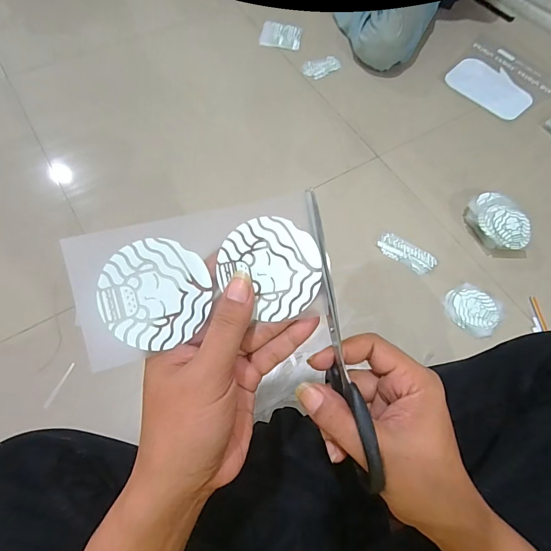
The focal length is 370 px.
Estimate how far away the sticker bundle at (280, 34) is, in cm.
93.9
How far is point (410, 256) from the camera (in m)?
0.688
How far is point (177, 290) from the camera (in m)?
0.220
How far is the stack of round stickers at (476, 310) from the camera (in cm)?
64.9
